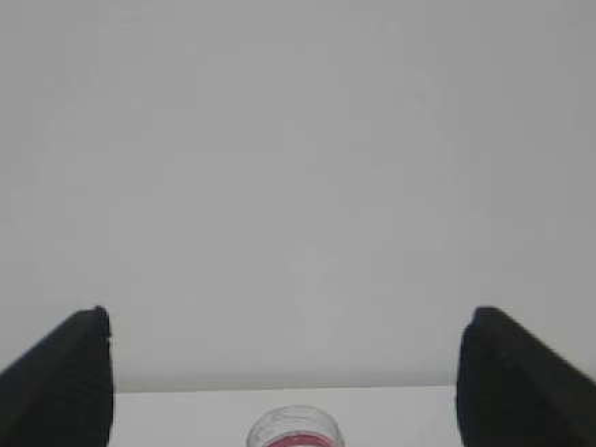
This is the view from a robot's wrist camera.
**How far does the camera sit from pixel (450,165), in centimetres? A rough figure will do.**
49

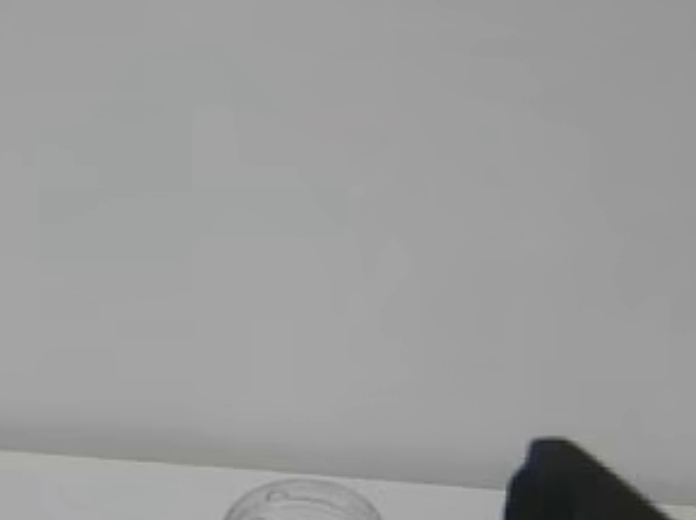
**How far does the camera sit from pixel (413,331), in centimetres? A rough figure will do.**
54

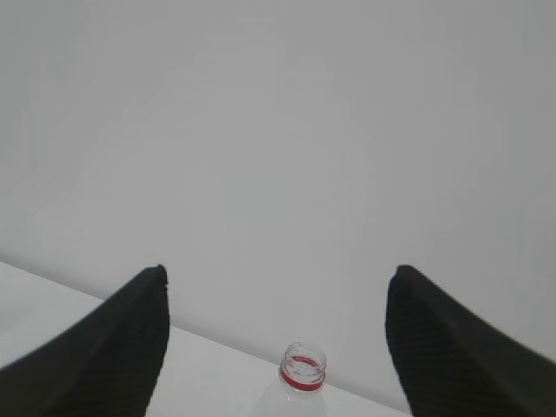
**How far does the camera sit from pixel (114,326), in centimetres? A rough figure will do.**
8

